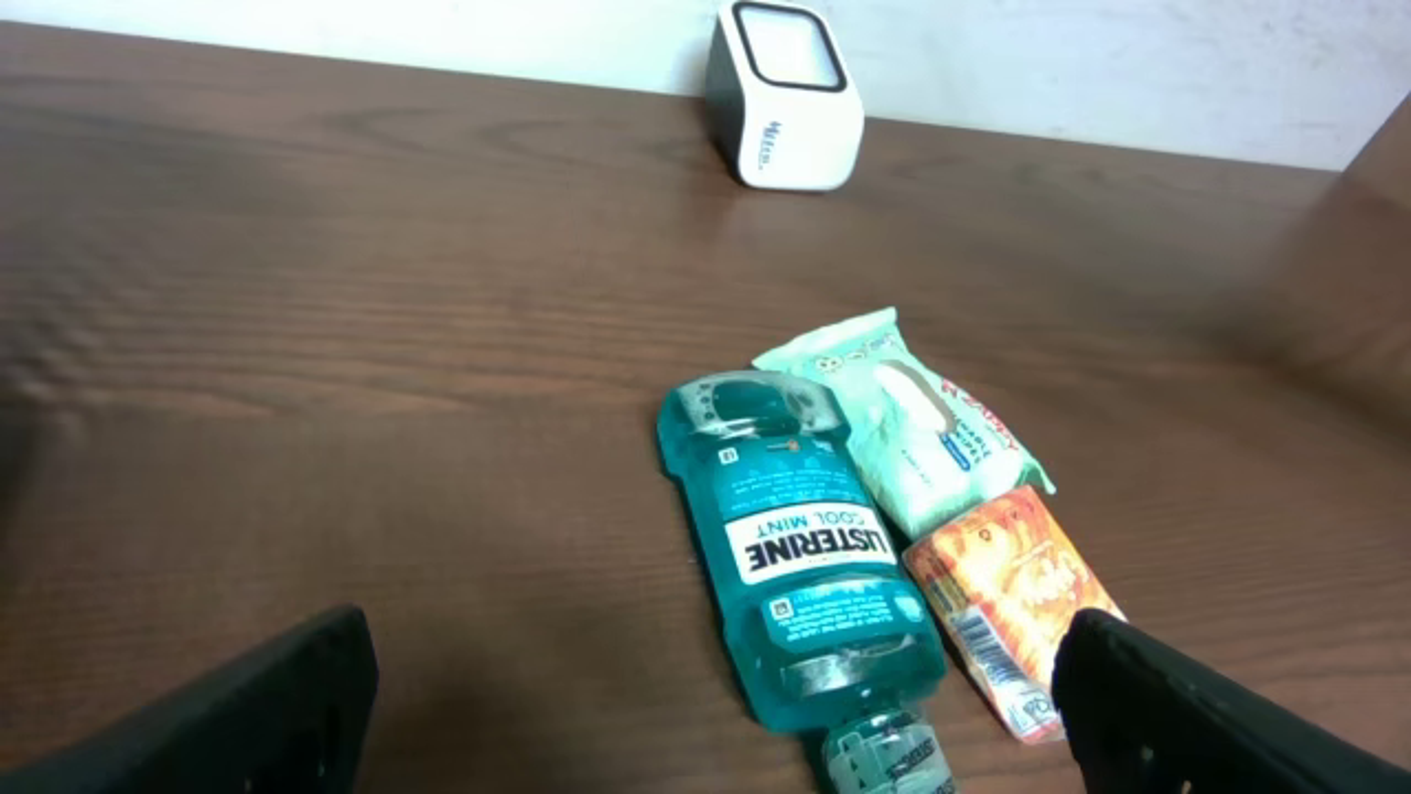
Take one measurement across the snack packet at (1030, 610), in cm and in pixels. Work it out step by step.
True size ≈ 5.3 cm
Edge pixels: (963, 659), (1089, 569)
Size in the image = √((1089 − 963)² + (659 − 569)²) = 155 px
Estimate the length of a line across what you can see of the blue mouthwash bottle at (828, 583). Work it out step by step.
True size ≈ 6.2 cm
Edge pixels: (723, 626), (897, 556)
Size in the image = √((897 − 723)² + (626 − 556)²) = 188 px
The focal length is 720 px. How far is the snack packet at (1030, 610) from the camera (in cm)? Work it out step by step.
Depth = focal length × true size ÷ size in the image = 720 × 5.3 ÷ 155 = 24.6 cm
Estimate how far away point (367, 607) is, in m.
0.226
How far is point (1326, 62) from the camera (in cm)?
72.9
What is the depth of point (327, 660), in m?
0.089
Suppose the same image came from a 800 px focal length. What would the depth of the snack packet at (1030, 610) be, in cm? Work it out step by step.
Depth = focal length × true size ÷ size in the image = 800 × 5.3 ÷ 155 = 27.4 cm
